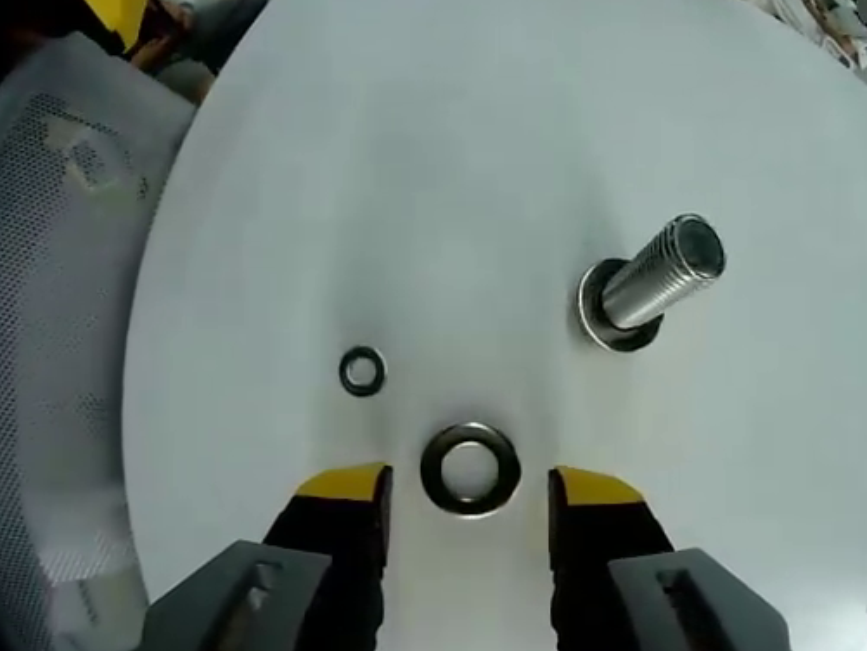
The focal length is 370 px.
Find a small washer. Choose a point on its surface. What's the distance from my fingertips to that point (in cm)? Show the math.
Where the fingertips would meet: at (466, 478), depth ≈ 12.5 cm
Small washer: at (360, 355), depth ≈ 13.3 cm
Ahead = object depth − fingertip depth = 13.3 − 12.5 = 0.8 cm
Right of the fingertips ≈ -3.9 cm
Down from the fingertips ≈ -4.5 cm
Straight-line distance = √(ahead² + right² + down²) = √(0.8² + (-3.9)² + (-4.5)²) = 6.0 cm
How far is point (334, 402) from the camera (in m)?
0.130
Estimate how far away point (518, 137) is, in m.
0.157
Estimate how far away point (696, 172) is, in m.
0.151
